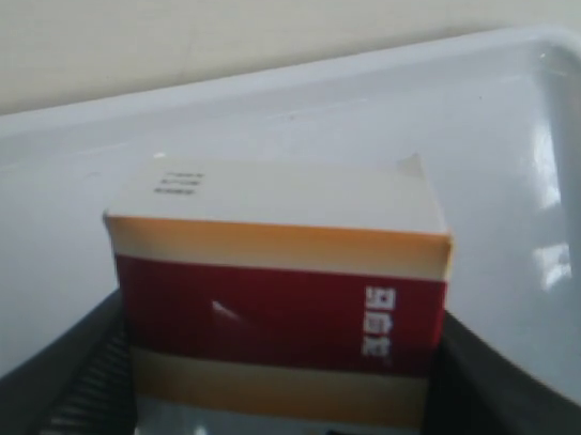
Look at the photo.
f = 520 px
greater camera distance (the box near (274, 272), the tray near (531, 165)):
The tray.
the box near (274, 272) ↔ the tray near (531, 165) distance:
6.5 inches.
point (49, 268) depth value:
7.2 inches.
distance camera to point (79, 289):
7.3 inches.
